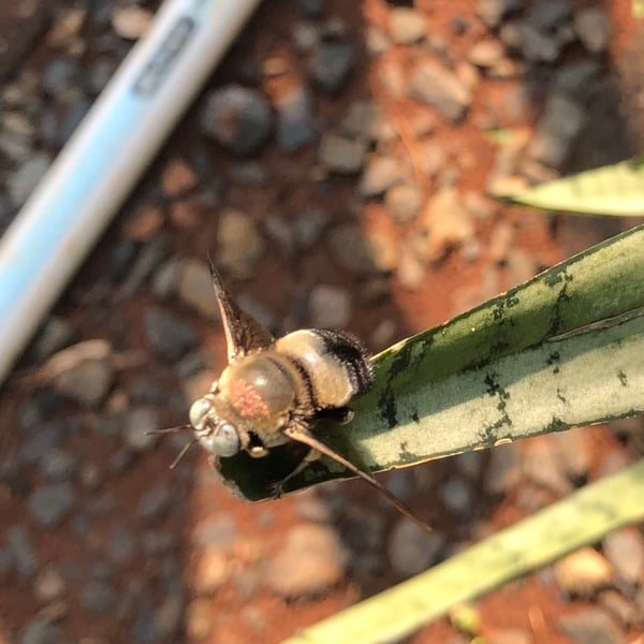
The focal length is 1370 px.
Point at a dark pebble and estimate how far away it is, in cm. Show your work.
Pixel: (237, 118)
Endpoints: (206, 99), (267, 137)
Size in the image = sqrt((267 - 206)**2 + (137 - 99)**2) = 72 px
True size ~ 1.5 cm
Depth = focal length * true size / size in the image = 1370 * 1.5 / 72 = 28.5 cm
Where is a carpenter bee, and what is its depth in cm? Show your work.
Pixel: (280, 391)
Endpoints: (229, 363), (428, 528)
Size in the image = sqrt((428 - 229)**2 + (528 - 363)**2) = 259 px
True size ~ 3.5 cm
Depth = focal length * true size / size in the image = 1370 * 3.5 / 259 = 18.5 cm
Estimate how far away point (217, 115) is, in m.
0.290
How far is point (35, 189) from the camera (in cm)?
28.6
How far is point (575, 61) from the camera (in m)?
0.295
